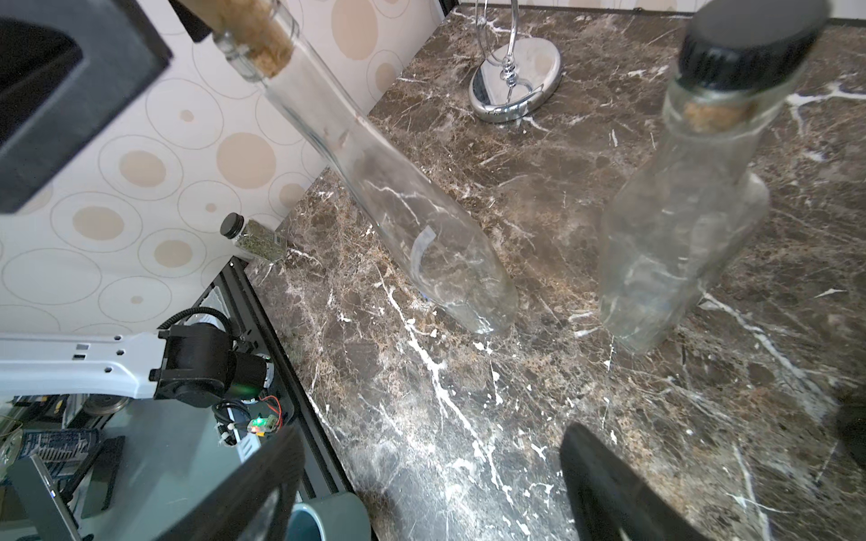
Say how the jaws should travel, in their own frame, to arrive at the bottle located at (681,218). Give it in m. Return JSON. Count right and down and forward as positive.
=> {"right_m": 0.105, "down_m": -0.048, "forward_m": 0.063}
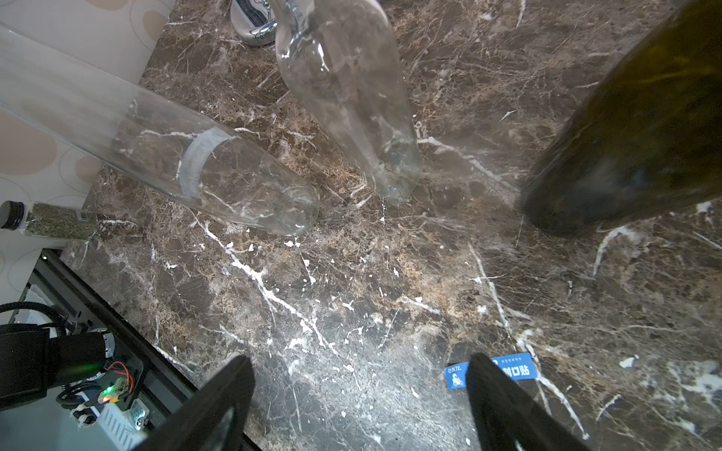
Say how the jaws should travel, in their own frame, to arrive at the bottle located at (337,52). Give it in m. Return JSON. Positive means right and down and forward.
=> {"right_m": -0.012, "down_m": -0.102, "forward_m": 0.074}
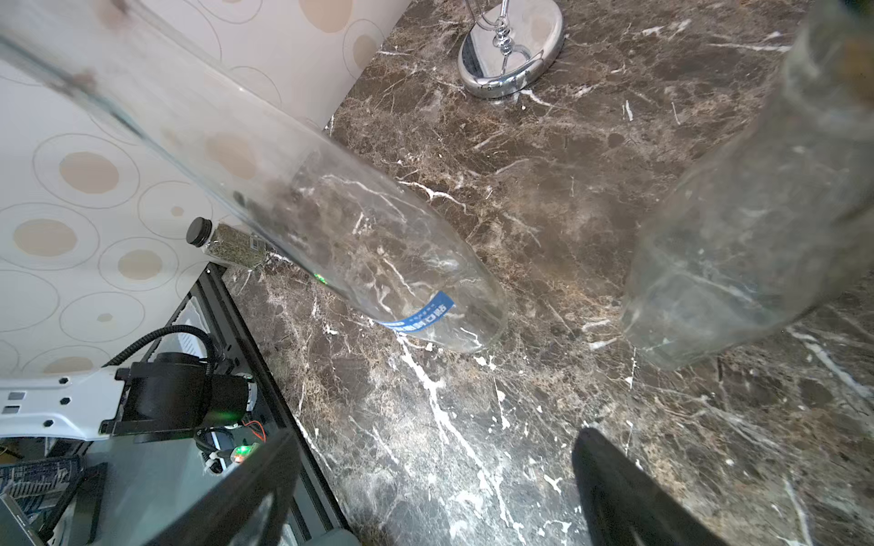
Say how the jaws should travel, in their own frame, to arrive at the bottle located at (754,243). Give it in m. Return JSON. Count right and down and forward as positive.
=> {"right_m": 0.092, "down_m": -0.055, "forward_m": 0.021}
